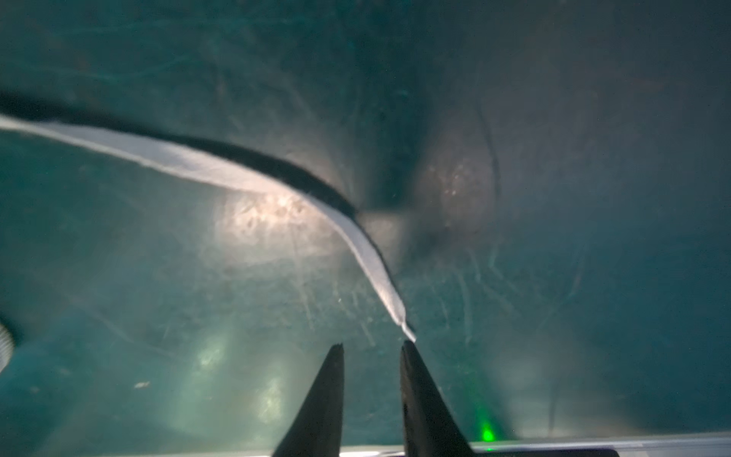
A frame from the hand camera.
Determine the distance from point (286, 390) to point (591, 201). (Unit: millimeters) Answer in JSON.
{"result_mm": 191}
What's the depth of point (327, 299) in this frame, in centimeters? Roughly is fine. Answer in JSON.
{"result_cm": 12}
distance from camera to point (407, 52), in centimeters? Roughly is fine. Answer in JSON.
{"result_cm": 7}
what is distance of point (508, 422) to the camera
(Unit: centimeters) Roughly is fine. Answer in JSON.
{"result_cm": 19}
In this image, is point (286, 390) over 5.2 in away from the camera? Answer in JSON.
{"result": true}
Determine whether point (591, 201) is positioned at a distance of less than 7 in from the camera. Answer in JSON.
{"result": true}
